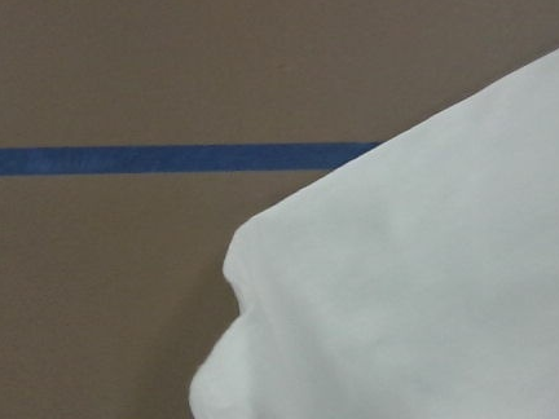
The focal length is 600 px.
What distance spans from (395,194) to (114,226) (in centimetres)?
9.9

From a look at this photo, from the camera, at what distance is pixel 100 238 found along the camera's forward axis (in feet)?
0.68

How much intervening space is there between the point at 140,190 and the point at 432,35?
121mm

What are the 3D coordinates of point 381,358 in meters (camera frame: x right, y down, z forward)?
(0.034, 0.051, 0.203)

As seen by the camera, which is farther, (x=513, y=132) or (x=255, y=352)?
(x=513, y=132)

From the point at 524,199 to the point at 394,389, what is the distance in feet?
0.27

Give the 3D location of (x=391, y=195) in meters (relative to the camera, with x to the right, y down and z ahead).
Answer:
(0.039, -0.005, 0.214)

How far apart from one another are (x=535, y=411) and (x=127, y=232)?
153mm

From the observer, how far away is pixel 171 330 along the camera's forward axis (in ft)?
0.67

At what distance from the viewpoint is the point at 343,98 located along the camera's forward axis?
220 millimetres

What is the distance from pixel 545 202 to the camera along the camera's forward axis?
8.50 inches

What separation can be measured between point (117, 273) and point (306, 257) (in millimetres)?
65

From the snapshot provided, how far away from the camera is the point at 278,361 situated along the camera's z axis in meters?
0.20

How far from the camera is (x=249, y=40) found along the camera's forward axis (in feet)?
0.72

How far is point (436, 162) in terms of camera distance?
0.22 m

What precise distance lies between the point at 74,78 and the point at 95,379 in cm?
10.6

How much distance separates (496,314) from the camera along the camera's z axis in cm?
21.0

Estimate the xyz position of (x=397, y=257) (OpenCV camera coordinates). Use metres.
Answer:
(0.041, 0.017, 0.210)

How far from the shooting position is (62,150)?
211 millimetres
